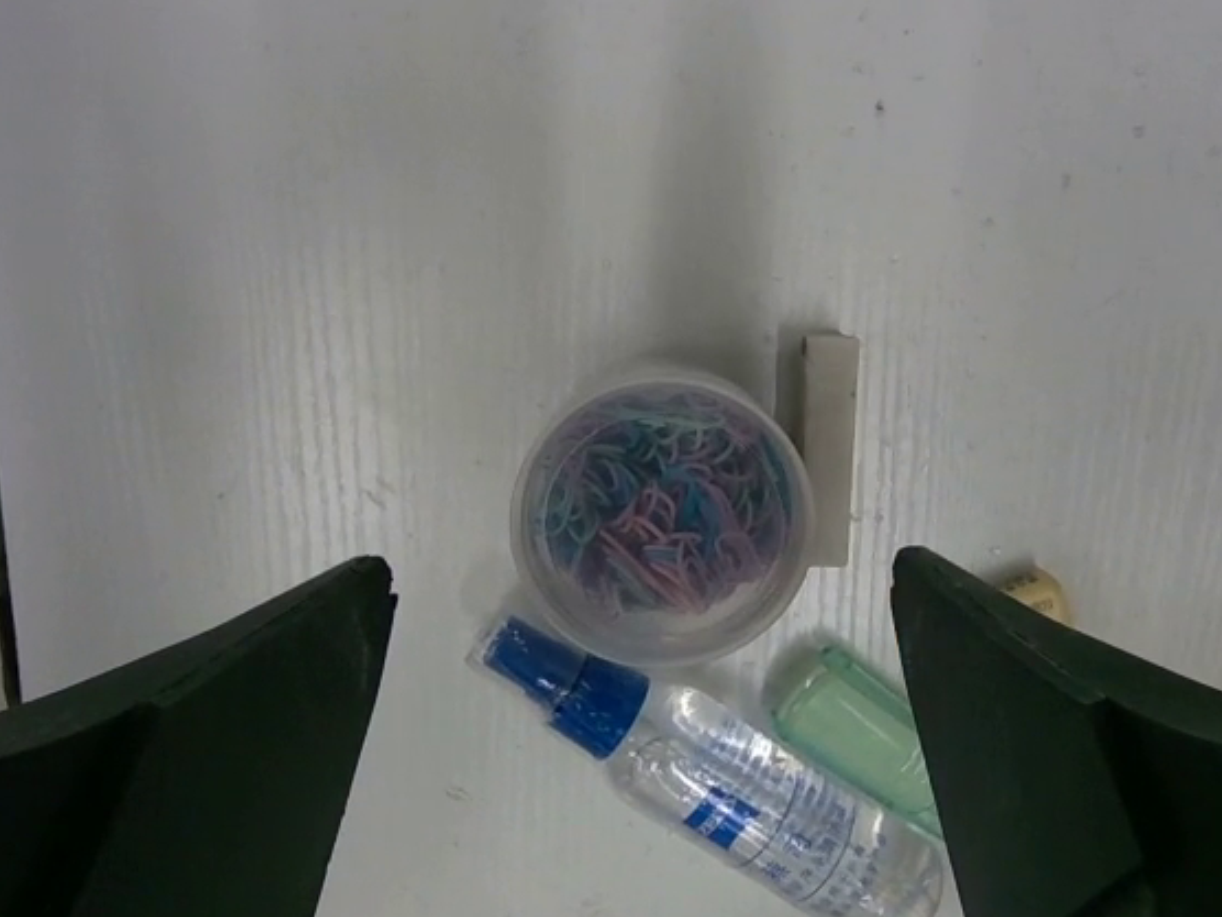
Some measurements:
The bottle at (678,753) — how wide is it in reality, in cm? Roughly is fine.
Probably around 3cm.
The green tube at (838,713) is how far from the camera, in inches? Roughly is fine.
I'd say 9in.
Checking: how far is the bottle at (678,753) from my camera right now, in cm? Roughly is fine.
I'd say 21cm.
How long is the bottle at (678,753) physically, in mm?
About 136mm.
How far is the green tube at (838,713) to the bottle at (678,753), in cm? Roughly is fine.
It comes to 4cm.
